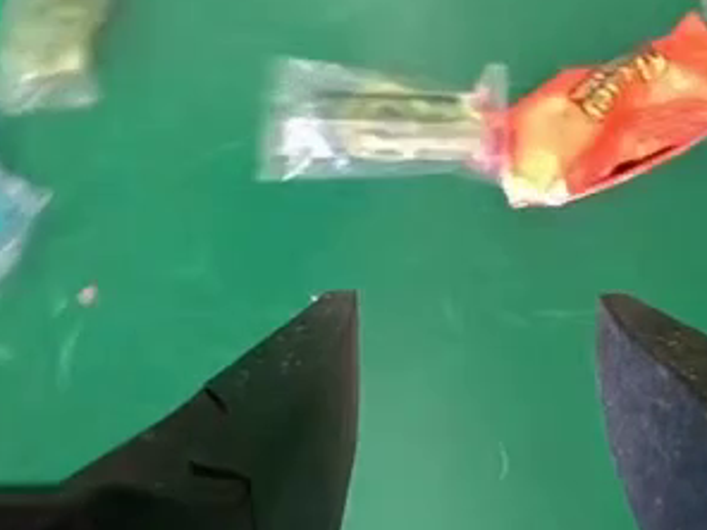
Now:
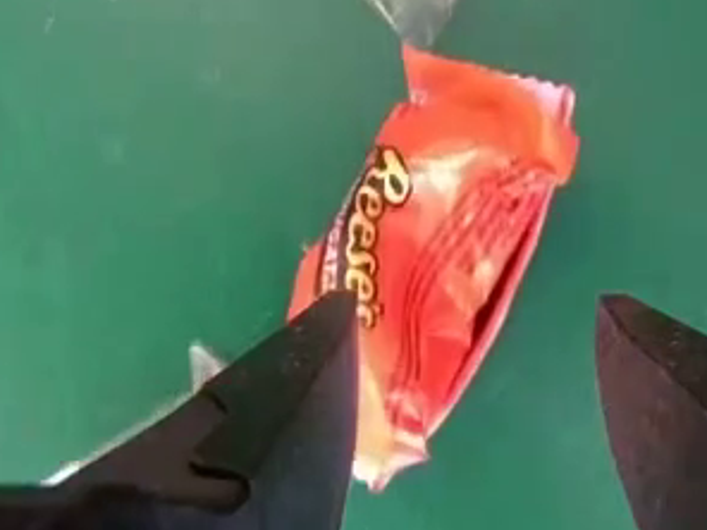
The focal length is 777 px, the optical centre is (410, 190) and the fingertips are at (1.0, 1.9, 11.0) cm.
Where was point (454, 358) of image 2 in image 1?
[599, 175]
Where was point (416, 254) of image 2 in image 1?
[632, 109]
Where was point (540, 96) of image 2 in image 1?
out of view
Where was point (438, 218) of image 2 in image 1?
[654, 101]
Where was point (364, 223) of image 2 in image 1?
[627, 74]
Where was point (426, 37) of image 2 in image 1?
out of view
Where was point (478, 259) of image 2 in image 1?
[653, 136]
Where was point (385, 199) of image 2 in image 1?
[642, 73]
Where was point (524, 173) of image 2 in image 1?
out of view
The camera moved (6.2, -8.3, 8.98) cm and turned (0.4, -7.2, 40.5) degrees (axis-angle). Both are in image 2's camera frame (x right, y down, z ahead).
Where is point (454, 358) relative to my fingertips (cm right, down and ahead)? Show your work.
Same point in image 1: (599, 175)
Lens distortion: small
With the camera's turn undone = (599, 175) rotated by (-0.4, 7.2, -40.5) degrees = (642, 22)
Shift in y = 22 - 358 = -336 px
Pixels from centre = 22 - 190 = -168 px
Depth = (focal length × move down - pixels from centre × move ahead) / shift = (777 × (-8.3) - (-168) × 8.98) / (-336) = (-6449.1 - (-1508.64)) / (-336) = -4940.46 / (-336) = 14.7 cm
Right of the camera = (x - centre x) × depth / focal length = (454 - 410) × 14.7 / 777 = 0.8 cm
Down from the camera = (y - centre y) × depth / focal length = (358 - 190) × 14.7 / 777 = 3.2 cm
Offset = (right, down, depth) - fingertips = (0.8, 3.2, 14.7) - (1.0, 1.9, 11.0) = (-0.2, 1.3, 3.7) cm
Between the fingers? no
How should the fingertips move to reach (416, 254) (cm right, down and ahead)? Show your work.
Same point in image 1: (632, 109)
Lens distortion: small
With the camera's turn undone = (632, 109) rotated by (-0.4, 7.2, -40.5) degrees = (623, -52)
Shift in y = -52 - 254 = -306 px
Pixels from centre = -52 - 190 = -242 px
Depth = (focal length × move down - pixels from centre × move ahead) / shift = (777 × (-8.3) - (-242) × 8.98) / (-306) = (-6449.1 - (-2173.16)) / (-306) = -4275.94 / (-306) = 14.0 cm
Right of the camera = (x - centre x) × depth / focal length = (416 - 410) × 14.0 / 777 = 0.1 cm
Down from the camera = (y - centre y) × depth / focal length = (254 - 190) × 14.0 / 777 = 1.2 cm
Offset = (right, down, depth) - fingertips = (0.1, 1.2, 14.0) - (1.0, 1.9, 11.0) = (-0.9, -0.7, 3.0) cm
Between the fingers? no
